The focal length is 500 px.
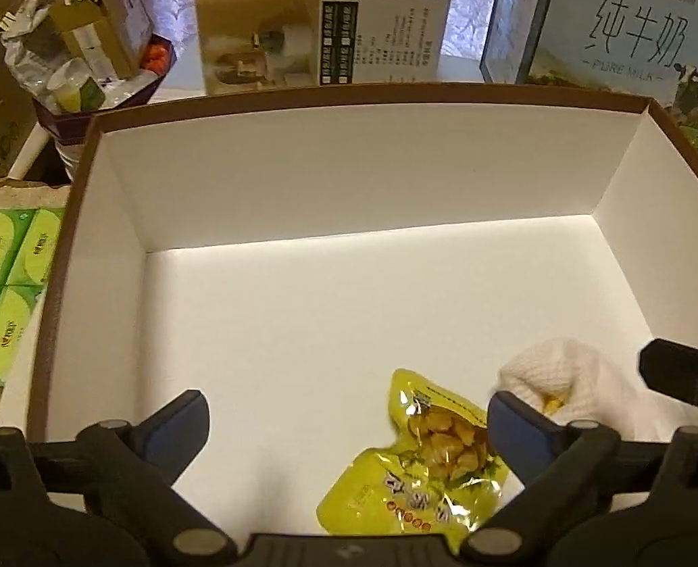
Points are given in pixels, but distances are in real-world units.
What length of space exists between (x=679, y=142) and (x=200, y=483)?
345mm

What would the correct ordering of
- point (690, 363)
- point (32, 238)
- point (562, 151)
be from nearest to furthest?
point (690, 363), point (562, 151), point (32, 238)

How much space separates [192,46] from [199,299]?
328 mm

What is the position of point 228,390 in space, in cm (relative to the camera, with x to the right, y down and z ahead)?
(-6.8, 6.0, 27.4)

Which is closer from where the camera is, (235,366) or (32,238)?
(235,366)

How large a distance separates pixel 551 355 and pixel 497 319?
0.073 m

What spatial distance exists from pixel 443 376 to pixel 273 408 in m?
0.099

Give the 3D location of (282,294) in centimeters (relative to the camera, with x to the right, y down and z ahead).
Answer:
(-4.1, 0.7, 31.2)

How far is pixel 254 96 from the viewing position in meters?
0.244

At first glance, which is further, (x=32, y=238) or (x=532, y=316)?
(x=32, y=238)

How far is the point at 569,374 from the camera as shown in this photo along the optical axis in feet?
0.759

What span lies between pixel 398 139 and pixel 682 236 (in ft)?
0.628

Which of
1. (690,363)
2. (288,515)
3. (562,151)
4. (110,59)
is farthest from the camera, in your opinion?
(110,59)

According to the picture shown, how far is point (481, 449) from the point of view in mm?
253

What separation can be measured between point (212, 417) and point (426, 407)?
11.6cm

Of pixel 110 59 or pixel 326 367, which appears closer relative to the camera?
pixel 326 367

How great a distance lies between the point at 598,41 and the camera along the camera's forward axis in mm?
326

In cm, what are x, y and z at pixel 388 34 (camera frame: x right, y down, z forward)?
(2.8, -18.1, 33.5)

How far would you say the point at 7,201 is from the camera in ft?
2.334

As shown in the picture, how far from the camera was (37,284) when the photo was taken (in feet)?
1.689

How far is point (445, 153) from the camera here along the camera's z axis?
29.5cm

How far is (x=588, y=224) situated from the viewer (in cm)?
36.2

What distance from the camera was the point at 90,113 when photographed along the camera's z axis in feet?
2.564
